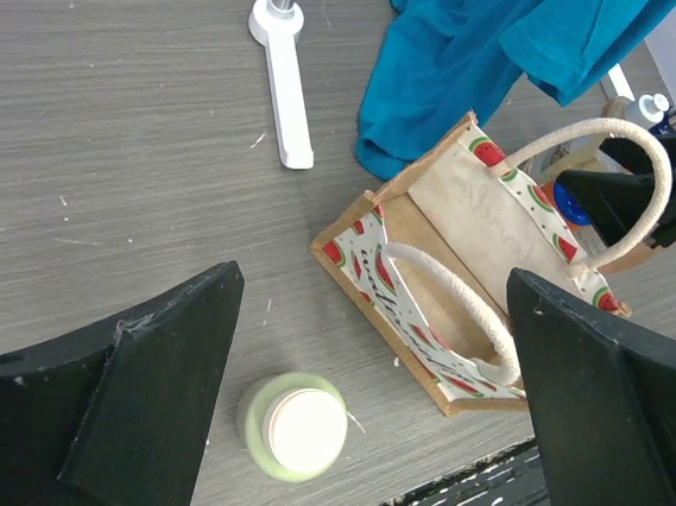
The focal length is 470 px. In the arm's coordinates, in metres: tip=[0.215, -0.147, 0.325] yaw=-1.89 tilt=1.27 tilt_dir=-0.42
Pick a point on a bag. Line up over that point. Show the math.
Bag: pixel (434, 303)
Spot straight below the gripper: (267, 359)
Gap right in the picture ≈ 0.168 m
Gap up in the picture ≈ 0.064 m
Picture right, in the arm's axes = (cos(yaw), sin(yaw)) = (cos(-1.89), sin(-1.89)) = (-0.314, -0.949)
Picture up, in the arm's axes = (-sin(yaw), cos(yaw)) = (0.949, -0.314)
Move = gap right * picture right + gap up * picture up = 0.168 * (-0.314, -0.949) + 0.064 * (0.949, -0.314) = (0.008, -0.180) m
Goal = tip + move = (0.215, -0.147) + (0.008, -0.180) = (0.223, -0.327) m
Length of the move = sqrt(0.008^2 + (-0.180)^2) = 0.180 m
Lined up to begin with (within 0.02 m)? 0.180 >= 0.02, so no
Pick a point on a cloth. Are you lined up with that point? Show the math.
Cloth: pixel (553, 7)
Spot straight below the gripper: (267, 359)
Gap right in the picture ≈ 0.144 m
Gap up in the picture ≈ 0.217 m
Picture right, in the arm's axes = (cos(yaw), sin(yaw)) = (cos(-1.89), sin(-1.89)) = (-0.314, -0.949)
Picture up, in the arm's axes = (-sin(yaw), cos(yaw)) = (0.949, -0.314)
Move = gap right * picture right + gap up * picture up = 0.144 * (-0.314, -0.949) + 0.217 * (0.949, -0.314) = (0.161, -0.205) m
Goal = tip + move = (0.215, -0.147) + (0.161, -0.205) = (0.376, -0.352) m
Length of the move = sqrt(0.161^2 + (-0.205)^2) = 0.261 m
Lined up (within 0.02 m)? 0.261 >= 0.02, so no
